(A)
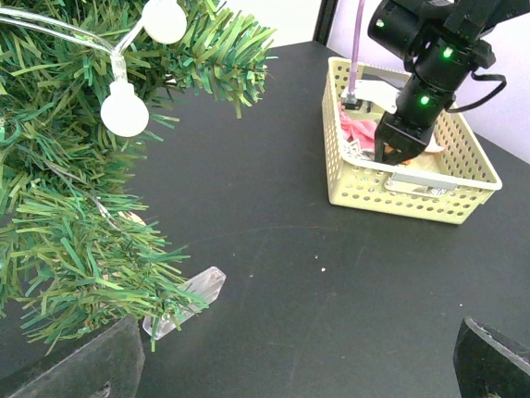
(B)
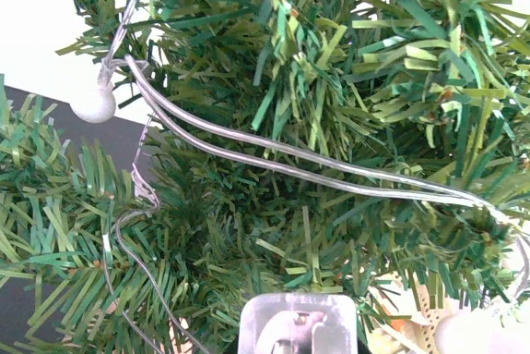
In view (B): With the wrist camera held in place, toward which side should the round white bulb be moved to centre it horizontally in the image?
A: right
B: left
A: right

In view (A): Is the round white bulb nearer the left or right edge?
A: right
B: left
B: left

